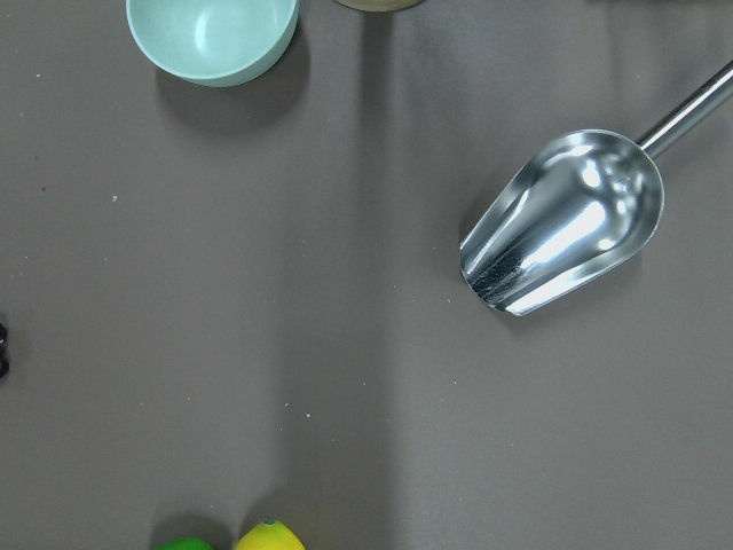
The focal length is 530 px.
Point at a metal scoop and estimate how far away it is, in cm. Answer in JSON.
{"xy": [578, 211], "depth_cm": 38.5}
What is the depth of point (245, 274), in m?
0.44
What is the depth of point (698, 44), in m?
0.40
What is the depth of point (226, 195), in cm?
44.3
